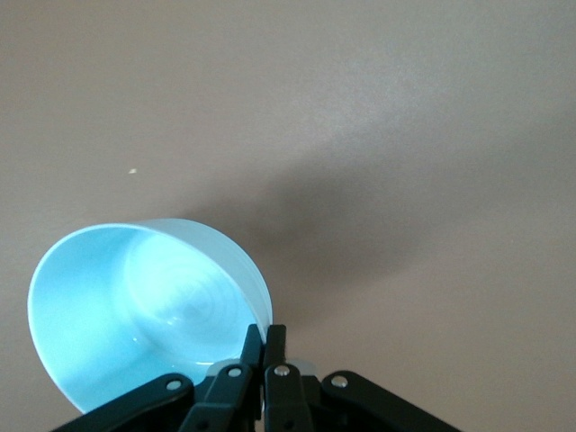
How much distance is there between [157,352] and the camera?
0.195 metres

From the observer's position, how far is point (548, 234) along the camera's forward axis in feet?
0.917

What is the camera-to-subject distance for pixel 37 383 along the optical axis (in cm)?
33.7

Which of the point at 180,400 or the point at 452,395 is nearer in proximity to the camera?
the point at 180,400

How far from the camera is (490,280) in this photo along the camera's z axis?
289mm

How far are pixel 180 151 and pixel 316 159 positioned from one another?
113 millimetres

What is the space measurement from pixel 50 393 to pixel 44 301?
0.265 m

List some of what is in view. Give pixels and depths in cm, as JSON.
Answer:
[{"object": "blue bowl", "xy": [135, 306], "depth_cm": 18.9}]

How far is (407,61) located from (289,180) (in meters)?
0.128

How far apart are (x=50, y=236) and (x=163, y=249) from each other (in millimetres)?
199

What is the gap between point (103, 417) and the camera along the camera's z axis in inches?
3.73

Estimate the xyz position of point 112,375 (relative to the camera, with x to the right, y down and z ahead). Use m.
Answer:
(-0.091, 0.082, 0.178)

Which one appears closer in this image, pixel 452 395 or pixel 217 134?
pixel 217 134

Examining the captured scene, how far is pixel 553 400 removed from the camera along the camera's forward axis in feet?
0.998

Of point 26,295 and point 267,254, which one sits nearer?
point 267,254

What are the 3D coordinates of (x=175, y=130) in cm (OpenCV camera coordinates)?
(-9.5, -7.1, 28.6)

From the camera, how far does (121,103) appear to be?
28.5 cm

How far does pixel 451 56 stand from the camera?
0.262 metres
